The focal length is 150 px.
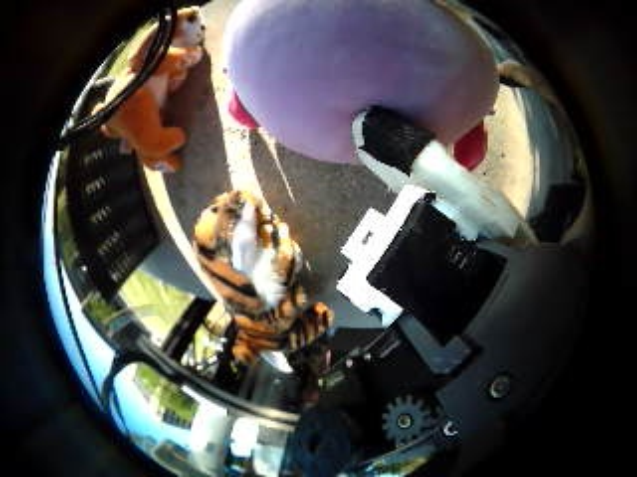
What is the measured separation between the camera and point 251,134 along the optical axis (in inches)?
4.00

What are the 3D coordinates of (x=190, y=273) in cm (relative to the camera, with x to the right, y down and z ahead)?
(-22.5, 6.9, 21.3)

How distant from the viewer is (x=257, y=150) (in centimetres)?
10.8

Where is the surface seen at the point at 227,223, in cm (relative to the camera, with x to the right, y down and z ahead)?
(-4.0, -0.5, 6.1)

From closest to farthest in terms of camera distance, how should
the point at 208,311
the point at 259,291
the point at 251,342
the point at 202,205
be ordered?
1. the point at 259,291
2. the point at 251,342
3. the point at 202,205
4. the point at 208,311

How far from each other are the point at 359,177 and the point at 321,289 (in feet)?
0.440

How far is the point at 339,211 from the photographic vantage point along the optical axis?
0.127m

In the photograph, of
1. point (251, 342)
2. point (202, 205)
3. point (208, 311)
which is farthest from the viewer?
point (208, 311)

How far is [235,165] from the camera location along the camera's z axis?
0.380 feet

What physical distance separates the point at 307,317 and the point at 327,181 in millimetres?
124

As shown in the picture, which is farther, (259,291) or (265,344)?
(265,344)

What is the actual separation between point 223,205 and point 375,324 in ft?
0.874

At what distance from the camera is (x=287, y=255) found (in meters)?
0.090

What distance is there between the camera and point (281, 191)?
0.124 m

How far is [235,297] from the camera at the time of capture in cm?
8.0

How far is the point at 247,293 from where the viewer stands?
0.077 metres

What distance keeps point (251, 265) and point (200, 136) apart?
137 mm

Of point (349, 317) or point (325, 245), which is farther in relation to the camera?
point (349, 317)

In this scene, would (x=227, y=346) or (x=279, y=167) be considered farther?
(x=227, y=346)

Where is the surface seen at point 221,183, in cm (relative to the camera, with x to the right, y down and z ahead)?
(-9.0, -4.8, 12.5)

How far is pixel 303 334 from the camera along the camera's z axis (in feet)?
0.398

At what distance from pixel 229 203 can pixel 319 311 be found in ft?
0.424

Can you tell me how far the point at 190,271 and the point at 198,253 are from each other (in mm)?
205
